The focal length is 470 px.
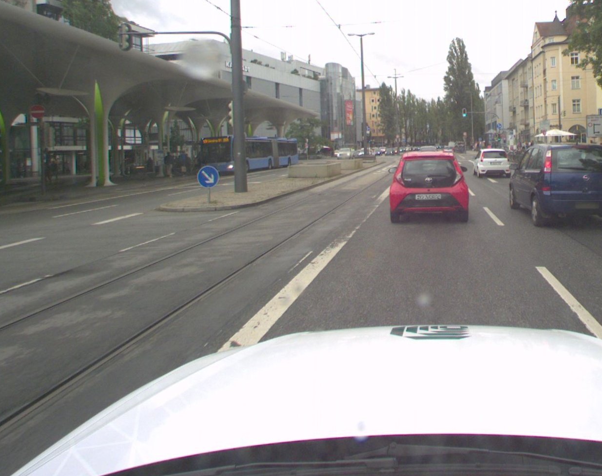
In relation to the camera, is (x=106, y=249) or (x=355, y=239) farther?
(x=106, y=249)

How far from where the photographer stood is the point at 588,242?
6.81 meters

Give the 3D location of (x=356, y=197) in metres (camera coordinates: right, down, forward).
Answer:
(1.81, -1.25, 15.11)

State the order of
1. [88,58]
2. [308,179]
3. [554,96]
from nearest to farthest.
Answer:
[308,179], [88,58], [554,96]

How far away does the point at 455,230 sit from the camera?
27.1ft

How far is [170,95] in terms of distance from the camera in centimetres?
3796

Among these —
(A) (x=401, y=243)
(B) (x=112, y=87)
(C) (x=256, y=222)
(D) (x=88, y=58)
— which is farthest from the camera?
(B) (x=112, y=87)

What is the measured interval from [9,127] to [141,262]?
1583 inches

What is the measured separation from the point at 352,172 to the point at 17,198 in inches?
657

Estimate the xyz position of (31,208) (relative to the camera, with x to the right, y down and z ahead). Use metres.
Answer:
(-9.13, -1.29, 19.98)

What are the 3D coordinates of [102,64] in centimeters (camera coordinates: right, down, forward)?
(-984, -890, 2655)

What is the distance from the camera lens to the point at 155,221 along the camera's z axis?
11741 millimetres

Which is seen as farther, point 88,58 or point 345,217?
point 88,58

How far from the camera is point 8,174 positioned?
4229cm

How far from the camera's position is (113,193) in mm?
25995

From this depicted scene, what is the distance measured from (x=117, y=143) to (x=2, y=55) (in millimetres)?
20825

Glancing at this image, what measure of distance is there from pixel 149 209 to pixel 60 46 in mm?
15345

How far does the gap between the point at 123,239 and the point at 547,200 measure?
7.52 metres

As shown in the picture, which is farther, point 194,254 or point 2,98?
point 2,98

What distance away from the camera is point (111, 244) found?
926cm

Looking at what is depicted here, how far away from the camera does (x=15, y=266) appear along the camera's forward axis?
795 centimetres

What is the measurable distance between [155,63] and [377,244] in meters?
21.9

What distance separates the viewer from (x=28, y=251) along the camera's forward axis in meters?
9.08
